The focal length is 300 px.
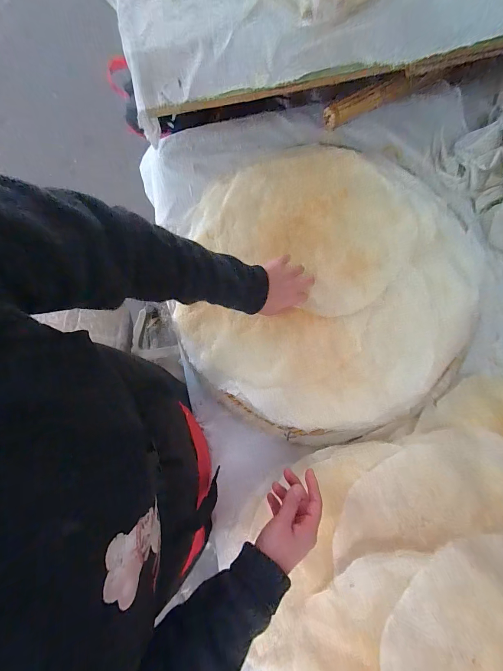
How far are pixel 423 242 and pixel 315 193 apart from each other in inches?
8.67

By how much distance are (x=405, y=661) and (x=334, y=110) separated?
3.116ft

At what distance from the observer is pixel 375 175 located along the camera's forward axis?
23.29 inches

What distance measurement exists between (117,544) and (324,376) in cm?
39.4

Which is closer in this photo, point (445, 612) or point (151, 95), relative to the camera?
point (445, 612)

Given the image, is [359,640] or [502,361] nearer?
[359,640]

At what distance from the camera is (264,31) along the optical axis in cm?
48.5

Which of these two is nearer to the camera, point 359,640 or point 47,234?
point 47,234

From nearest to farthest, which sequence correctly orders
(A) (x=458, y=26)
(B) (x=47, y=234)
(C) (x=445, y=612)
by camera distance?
1. (B) (x=47, y=234)
2. (C) (x=445, y=612)
3. (A) (x=458, y=26)

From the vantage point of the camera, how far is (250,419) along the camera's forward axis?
0.537m

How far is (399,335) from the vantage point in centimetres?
51.8

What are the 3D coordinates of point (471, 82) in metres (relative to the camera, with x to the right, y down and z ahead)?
(0.484, -0.556, 0.659)

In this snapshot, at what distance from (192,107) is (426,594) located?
843 millimetres

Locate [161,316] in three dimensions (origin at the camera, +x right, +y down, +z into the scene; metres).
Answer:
(-0.393, -0.084, 1.302)

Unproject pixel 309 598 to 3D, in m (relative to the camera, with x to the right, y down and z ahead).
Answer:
(0.088, 0.394, 0.449)

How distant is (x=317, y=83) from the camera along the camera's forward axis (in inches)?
20.55

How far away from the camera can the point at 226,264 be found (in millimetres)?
398

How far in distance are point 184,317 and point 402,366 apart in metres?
0.396

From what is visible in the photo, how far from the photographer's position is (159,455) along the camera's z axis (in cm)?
29.9

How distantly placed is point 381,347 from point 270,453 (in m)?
0.267

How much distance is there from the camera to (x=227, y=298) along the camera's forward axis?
1.363 ft

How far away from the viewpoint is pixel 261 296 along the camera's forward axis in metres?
0.451

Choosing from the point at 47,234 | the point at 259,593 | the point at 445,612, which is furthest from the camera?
the point at 445,612
